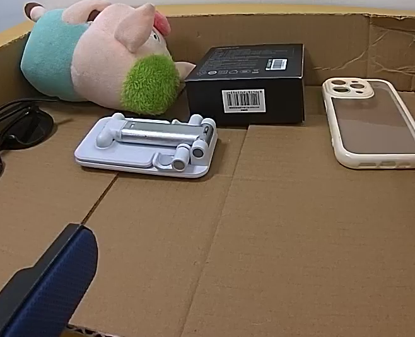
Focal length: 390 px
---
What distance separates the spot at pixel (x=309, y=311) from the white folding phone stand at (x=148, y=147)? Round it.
The distance is about 17 cm.
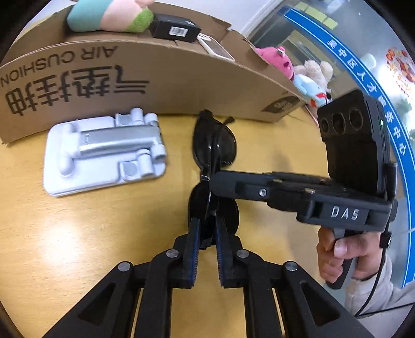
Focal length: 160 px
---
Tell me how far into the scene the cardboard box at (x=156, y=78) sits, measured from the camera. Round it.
I'd say 10 cm.
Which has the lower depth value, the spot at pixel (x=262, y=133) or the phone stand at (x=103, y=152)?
Pretty sure it's the phone stand at (x=103, y=152).
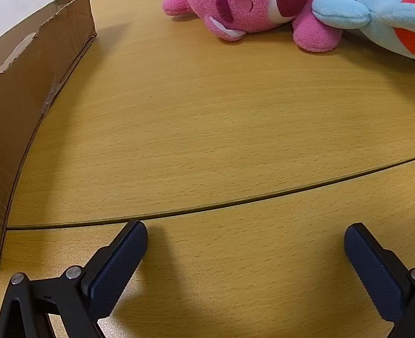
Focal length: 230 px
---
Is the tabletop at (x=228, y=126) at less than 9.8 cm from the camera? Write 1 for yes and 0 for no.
0
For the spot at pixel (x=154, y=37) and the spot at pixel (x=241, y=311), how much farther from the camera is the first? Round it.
The spot at pixel (x=154, y=37) sits 15 cm further back.
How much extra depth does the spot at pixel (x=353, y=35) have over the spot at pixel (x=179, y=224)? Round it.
It's 9 cm farther away.
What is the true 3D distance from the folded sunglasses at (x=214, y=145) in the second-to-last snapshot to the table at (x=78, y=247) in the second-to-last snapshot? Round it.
About 15 cm, straight-line.
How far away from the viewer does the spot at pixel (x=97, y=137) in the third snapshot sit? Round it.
The camera is 16 cm from the spot at pixel (x=97, y=137) in the third snapshot.
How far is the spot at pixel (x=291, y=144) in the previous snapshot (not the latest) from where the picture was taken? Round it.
Roughly 30 cm.
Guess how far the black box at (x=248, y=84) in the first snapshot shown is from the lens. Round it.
Depth: 31 cm.
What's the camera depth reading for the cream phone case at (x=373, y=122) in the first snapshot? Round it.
The cream phone case at (x=373, y=122) in the first snapshot sits about 30 cm away.
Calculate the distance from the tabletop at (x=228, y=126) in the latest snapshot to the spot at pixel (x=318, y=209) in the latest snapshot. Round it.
About 8 cm.
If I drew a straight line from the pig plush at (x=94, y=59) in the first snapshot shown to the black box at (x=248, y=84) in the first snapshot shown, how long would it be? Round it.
Close to 14 cm.
